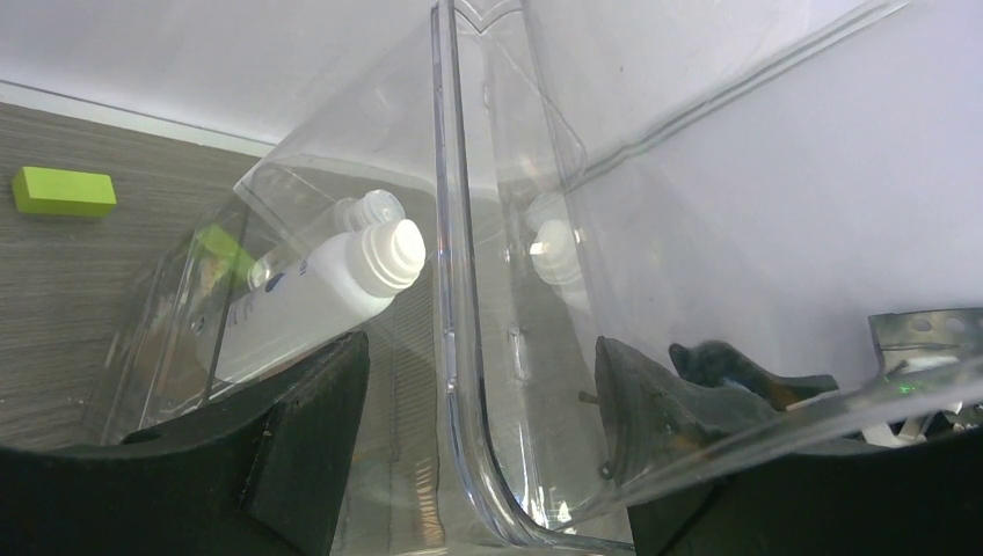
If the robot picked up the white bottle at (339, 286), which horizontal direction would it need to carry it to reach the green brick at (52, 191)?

left

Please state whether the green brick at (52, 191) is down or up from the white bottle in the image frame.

up

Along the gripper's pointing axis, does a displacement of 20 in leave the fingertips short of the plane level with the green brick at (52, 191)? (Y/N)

N

